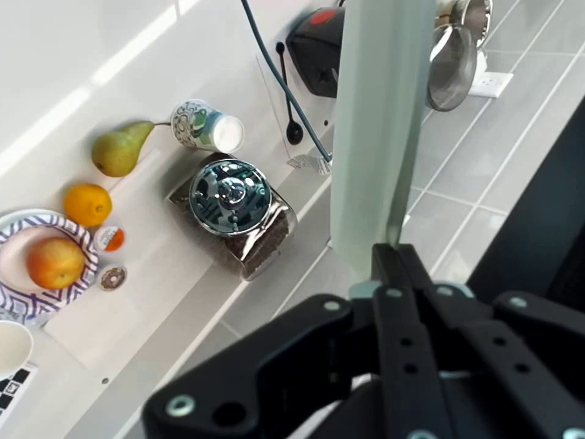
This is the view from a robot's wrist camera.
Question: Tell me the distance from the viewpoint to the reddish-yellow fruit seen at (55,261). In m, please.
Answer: Its depth is about 0.667 meters.

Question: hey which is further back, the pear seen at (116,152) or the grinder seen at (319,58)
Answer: the grinder

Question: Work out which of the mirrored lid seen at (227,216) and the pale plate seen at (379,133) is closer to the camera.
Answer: That's the pale plate.

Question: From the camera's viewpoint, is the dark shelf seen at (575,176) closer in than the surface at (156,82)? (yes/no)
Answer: Yes.

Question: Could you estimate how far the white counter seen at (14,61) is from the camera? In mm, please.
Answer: Roughly 614 millimeters from the viewpoint.

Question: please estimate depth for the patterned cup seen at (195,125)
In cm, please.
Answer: Close to 74.3 centimeters.

